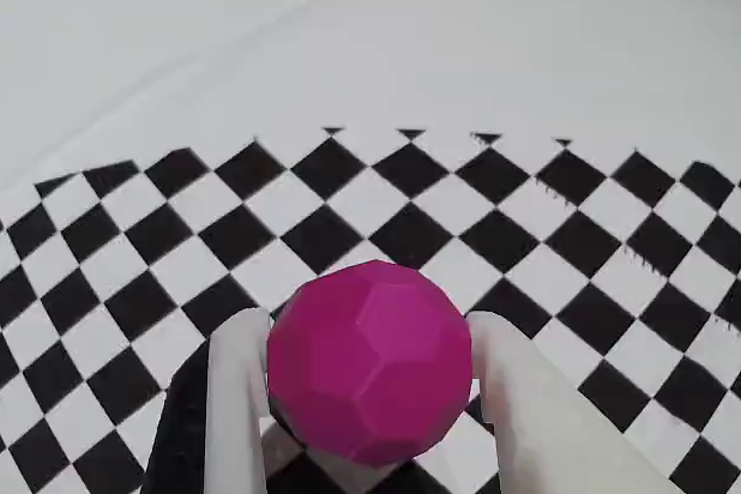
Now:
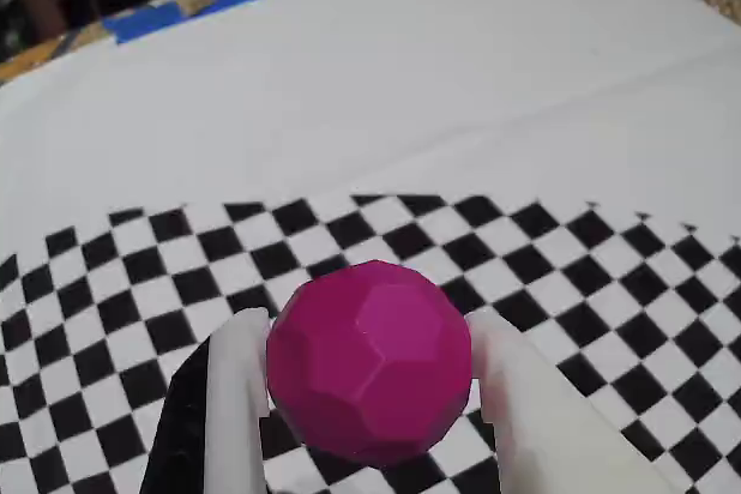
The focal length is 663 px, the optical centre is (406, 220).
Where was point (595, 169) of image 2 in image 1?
[341, 81]
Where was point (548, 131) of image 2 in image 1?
[279, 43]
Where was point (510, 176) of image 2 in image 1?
[221, 115]
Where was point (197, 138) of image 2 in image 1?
out of view
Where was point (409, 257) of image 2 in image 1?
[89, 254]
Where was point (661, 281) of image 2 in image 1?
[442, 227]
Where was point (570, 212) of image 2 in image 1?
[300, 148]
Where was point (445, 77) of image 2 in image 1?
[160, 7]
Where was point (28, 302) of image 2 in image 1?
out of view
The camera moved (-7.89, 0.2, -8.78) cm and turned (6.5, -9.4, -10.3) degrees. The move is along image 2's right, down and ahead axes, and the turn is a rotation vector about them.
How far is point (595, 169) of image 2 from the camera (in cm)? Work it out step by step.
Match in image 1: (341, 81)
Lens distortion: too large to triangulate
Depth by eye ≈ 34.8 cm
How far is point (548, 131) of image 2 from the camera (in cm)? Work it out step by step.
Match in image 1: (279, 43)
Lens distortion: too large to triangulate
Depth by eye ≈ 36.9 cm
